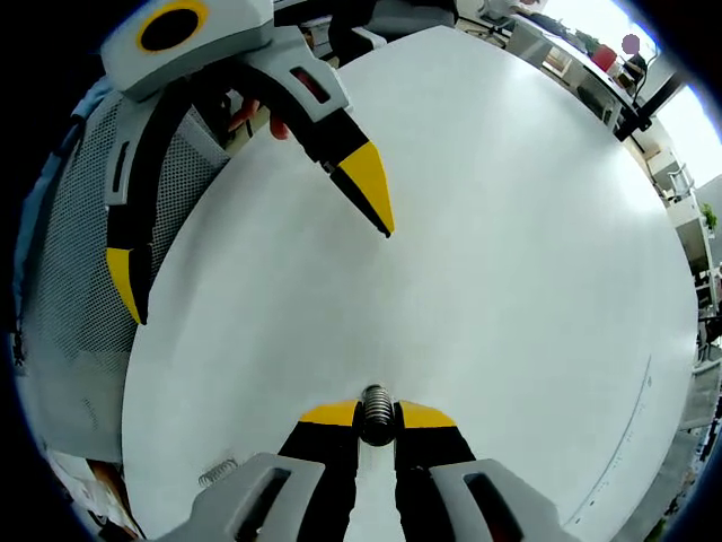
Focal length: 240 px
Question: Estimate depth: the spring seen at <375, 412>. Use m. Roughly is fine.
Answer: 0.10 metres

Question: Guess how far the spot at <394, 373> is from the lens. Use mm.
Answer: 145 millimetres

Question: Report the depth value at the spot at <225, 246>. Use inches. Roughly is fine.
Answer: 6 inches

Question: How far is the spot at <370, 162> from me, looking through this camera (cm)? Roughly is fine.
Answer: 10 centimetres

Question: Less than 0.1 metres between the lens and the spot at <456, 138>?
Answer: no

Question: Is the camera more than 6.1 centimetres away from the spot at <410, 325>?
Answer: yes

